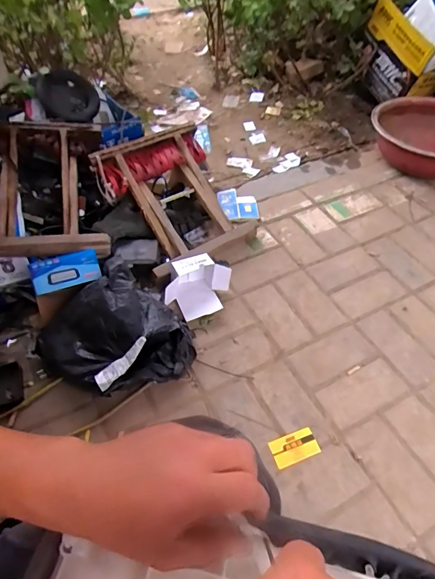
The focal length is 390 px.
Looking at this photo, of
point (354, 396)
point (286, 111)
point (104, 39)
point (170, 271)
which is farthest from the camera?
point (104, 39)

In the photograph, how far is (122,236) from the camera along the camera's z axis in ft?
3.343

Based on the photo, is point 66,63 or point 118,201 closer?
point 118,201

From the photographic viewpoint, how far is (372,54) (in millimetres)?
1480

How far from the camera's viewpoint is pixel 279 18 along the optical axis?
1563 mm

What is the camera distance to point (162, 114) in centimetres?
167.2

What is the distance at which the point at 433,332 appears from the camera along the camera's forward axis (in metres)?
0.898

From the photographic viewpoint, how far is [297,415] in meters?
0.779

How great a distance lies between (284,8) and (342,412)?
5.007ft

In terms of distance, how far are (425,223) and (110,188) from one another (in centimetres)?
90.5

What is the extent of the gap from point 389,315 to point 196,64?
5.776ft

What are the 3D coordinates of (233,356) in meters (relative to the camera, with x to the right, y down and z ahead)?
(0.036, 0.150, 0.865)

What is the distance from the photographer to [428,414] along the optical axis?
774 millimetres

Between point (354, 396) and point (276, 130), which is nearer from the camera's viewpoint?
point (354, 396)

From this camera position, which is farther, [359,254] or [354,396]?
[359,254]

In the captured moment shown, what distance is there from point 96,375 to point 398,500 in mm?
598

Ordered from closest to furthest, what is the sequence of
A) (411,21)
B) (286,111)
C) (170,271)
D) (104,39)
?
(170,271) < (411,21) < (286,111) < (104,39)

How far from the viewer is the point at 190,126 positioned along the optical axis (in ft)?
3.737

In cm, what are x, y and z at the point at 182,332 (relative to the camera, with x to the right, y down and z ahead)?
(-7.4, 9.2, 82.7)

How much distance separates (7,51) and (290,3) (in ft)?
3.749

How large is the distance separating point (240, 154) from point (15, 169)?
30.64 inches

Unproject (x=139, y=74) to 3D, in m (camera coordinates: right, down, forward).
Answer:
(-0.409, -1.131, 2.035)

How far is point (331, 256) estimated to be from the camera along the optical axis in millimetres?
1066
